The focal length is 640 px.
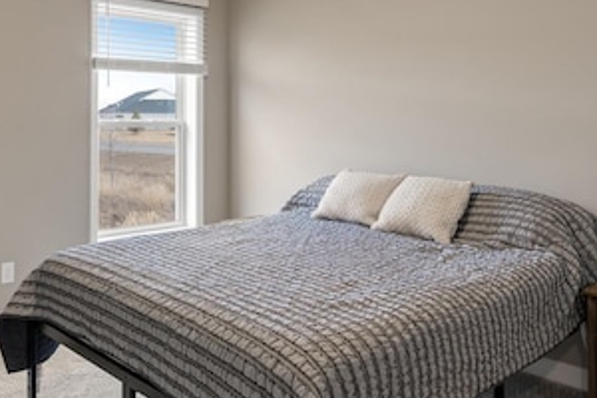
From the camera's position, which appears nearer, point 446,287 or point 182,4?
point 446,287

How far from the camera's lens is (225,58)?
4.86m

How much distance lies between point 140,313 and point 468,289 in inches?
45.1

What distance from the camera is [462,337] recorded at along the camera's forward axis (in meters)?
2.25

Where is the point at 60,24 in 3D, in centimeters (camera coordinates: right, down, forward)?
(-149, -109, 376)

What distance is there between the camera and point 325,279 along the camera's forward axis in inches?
97.2

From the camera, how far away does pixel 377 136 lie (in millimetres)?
4066

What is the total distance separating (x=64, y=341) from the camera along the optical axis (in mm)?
2454

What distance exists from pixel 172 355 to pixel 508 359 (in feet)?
3.94

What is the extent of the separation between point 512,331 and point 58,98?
280 centimetres

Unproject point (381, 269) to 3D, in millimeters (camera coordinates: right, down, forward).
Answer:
(305, 267, 2672)

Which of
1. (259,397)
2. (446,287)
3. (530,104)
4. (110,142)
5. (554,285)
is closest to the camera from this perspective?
(259,397)

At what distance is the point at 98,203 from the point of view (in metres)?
4.17

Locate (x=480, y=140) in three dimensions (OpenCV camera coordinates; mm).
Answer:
(948, -331, 3667)

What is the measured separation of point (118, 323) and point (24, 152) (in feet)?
6.38

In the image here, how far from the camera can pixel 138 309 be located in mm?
2147

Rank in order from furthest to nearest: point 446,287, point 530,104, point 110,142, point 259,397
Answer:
point 110,142
point 530,104
point 446,287
point 259,397

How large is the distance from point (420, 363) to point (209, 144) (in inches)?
122

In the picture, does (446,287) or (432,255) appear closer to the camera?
(446,287)

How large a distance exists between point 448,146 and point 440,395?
193 cm

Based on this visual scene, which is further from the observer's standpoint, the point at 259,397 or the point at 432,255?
the point at 432,255

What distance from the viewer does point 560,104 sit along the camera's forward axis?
11.1ft

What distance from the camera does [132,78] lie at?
4338 millimetres
